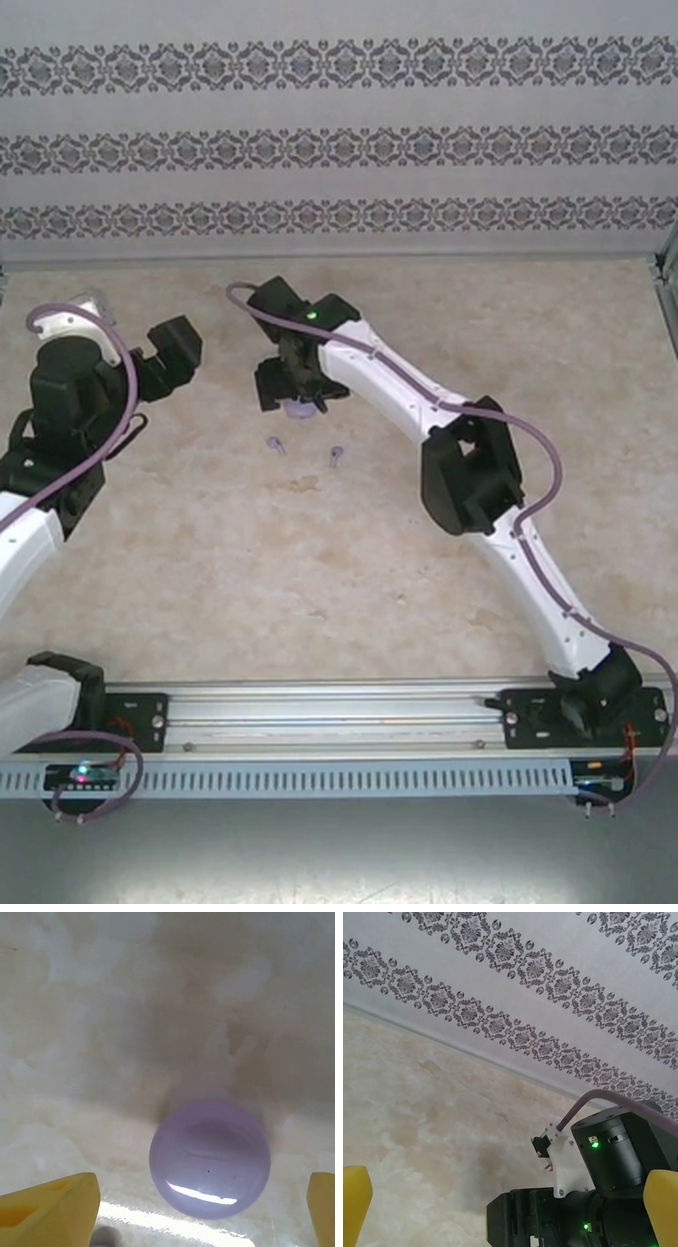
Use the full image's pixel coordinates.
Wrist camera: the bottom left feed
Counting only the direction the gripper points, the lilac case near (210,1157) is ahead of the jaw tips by 1.2 centimetres.
